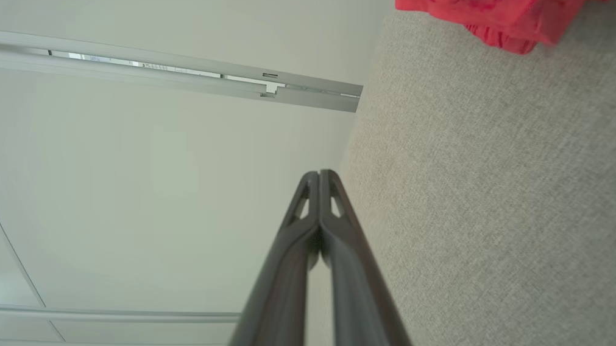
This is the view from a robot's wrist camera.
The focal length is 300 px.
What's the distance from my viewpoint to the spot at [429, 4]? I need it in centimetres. 16.2 centimetres
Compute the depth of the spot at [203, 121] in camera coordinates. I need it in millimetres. 749 millimetres
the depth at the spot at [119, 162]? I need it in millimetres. 795 millimetres
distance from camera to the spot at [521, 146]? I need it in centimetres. 15.1 centimetres
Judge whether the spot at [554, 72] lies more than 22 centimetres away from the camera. no
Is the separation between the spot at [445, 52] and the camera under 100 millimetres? no
